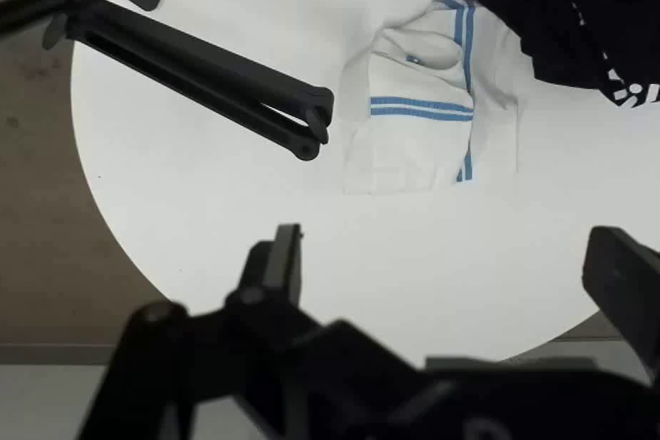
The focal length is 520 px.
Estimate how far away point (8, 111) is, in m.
1.556
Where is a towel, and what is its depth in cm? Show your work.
Pixel: (438, 106)
Edge pixels: (430, 6), (430, 189)
Apparent size = 189 - 6 = 183 px
True size ≈ 25.1 cm
Depth = focal length * true size / apparent size = 520 * 25.1 / 183 = 71.3 cm
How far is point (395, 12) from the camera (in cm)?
65.9
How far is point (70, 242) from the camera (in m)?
1.808
